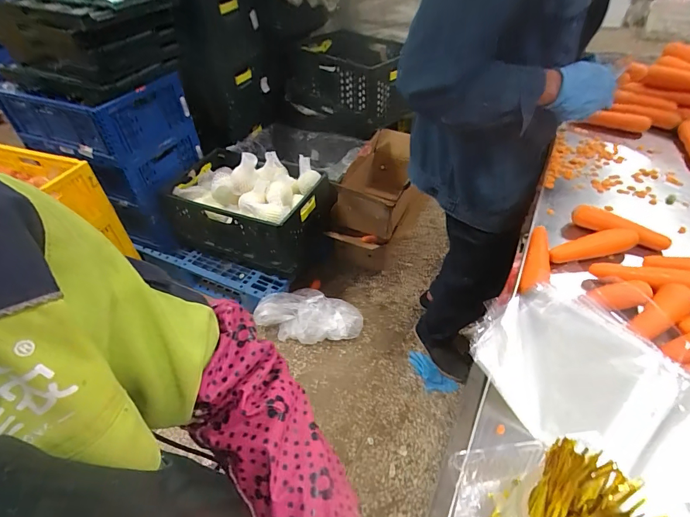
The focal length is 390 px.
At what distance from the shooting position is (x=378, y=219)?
5.238 feet

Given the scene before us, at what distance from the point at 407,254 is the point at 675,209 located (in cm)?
111.0

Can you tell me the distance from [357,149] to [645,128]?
98.5 cm

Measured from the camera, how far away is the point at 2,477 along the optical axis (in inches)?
6.13

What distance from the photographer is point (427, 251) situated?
1879 millimetres

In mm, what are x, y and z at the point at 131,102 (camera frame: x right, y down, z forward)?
(-728, -533, 1342)

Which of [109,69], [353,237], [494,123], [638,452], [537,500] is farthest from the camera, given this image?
[353,237]

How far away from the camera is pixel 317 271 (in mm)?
1815

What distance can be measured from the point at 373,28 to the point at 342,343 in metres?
1.60

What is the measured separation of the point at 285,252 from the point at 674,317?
1.17 m

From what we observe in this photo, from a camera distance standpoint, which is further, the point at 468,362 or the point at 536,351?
the point at 468,362

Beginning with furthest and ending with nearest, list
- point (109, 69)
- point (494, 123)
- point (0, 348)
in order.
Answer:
point (109, 69), point (494, 123), point (0, 348)

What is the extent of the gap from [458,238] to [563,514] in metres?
0.71

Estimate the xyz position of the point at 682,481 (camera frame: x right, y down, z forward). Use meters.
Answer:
(0.354, 0.235, 0.413)

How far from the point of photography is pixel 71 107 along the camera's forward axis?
134.7cm

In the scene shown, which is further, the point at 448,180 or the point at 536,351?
the point at 448,180

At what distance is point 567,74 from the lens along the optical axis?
701 millimetres

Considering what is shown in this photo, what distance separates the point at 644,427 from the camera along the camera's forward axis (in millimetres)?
451

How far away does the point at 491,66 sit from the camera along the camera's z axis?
25.42 inches

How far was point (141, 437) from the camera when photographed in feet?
0.68

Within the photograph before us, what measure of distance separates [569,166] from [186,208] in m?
1.31

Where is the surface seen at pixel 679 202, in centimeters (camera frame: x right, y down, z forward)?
(67.0, -11.3, 78.9)

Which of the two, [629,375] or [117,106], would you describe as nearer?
[629,375]
